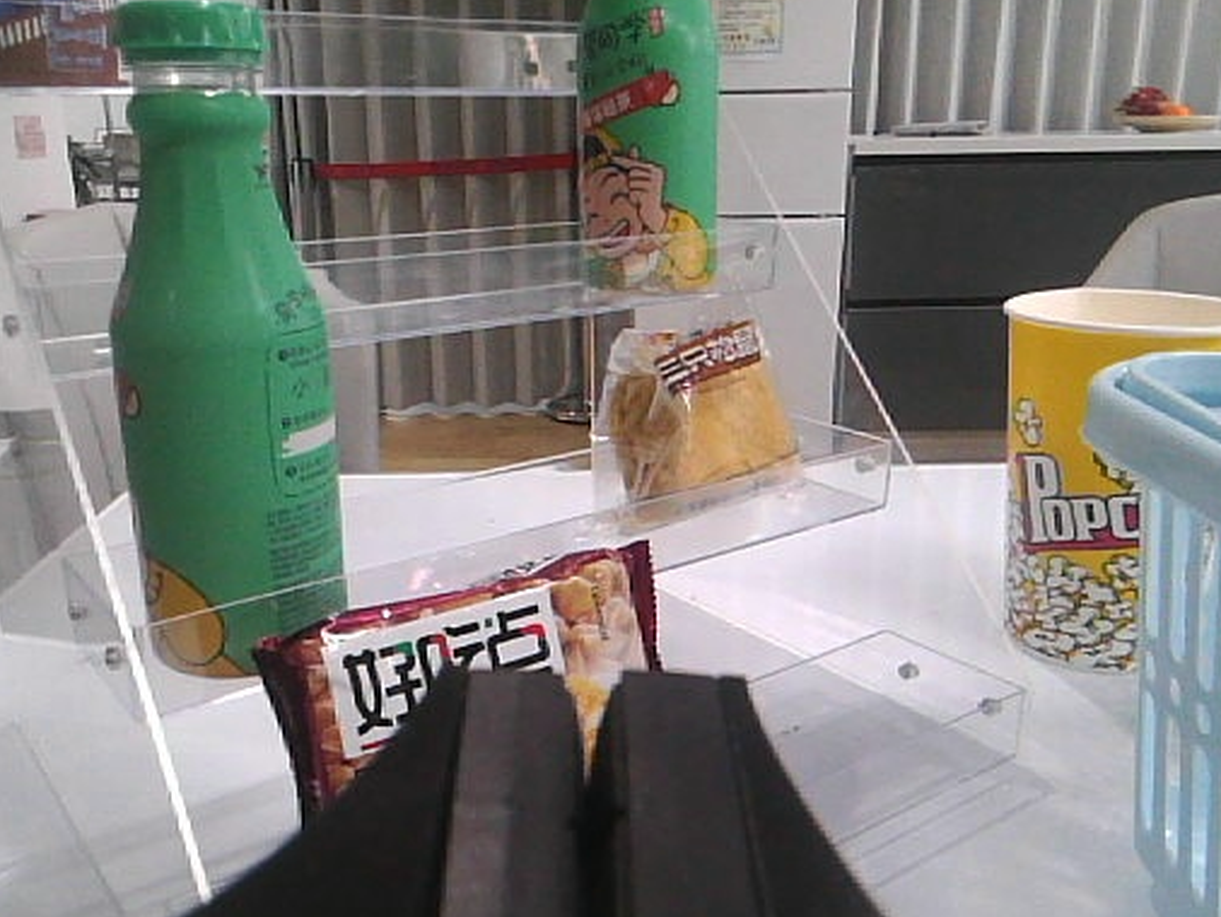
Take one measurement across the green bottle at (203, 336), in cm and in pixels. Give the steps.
Physical size ≈ 6.1 cm
Opposite edges: (114, 346), (323, 324)
Size in pixels = √((323 - 114)² + (346 - 324)²) = 210 px
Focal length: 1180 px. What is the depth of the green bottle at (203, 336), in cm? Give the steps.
Distance from the camera = focal length × physical size / size in pixels = 1180 × 6.1 / 210 = 34.3 cm
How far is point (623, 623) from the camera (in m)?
0.411
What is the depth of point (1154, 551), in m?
0.392
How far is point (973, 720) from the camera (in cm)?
55.4
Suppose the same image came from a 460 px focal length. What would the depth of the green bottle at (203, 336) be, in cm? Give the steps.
Distance from the camera = focal length × physical size / size in pixels = 460 × 6.1 / 210 = 13.4 cm
